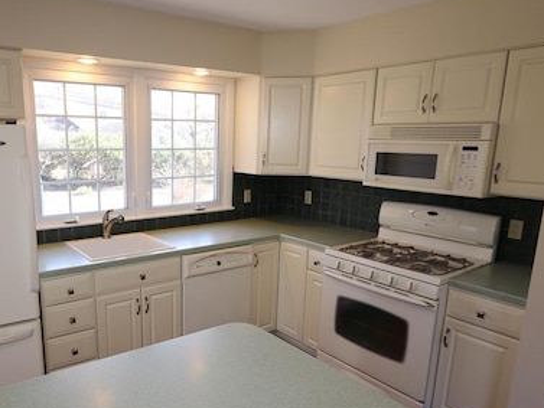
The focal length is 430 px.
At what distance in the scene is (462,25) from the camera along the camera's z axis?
260 cm

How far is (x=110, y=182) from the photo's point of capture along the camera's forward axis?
2947mm

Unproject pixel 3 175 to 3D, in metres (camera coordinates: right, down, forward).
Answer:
(-1.27, -0.14, 1.87)

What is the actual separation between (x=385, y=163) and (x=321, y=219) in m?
0.95

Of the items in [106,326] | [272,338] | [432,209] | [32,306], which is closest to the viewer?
[272,338]

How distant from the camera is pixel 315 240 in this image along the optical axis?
3078 mm

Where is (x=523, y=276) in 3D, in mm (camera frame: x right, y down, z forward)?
(1312, 394, 2499)

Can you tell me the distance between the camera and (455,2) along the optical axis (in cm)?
262

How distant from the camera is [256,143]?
3.41 metres

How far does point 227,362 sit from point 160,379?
222 millimetres

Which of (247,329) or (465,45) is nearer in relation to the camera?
(247,329)

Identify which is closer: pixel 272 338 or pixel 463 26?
pixel 272 338

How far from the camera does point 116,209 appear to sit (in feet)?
9.78

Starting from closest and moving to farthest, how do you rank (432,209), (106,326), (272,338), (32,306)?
(272,338) → (32,306) → (106,326) → (432,209)

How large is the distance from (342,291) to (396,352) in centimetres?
45

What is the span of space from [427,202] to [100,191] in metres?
2.27

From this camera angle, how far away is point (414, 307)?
7.99 feet

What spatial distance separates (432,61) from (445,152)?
1.81 feet

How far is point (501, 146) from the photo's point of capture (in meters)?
2.51

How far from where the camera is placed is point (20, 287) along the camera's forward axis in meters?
1.98

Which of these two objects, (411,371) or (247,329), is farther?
(411,371)

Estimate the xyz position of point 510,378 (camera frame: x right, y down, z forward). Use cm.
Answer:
(113, 85, 222)

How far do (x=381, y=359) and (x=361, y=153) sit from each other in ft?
4.46
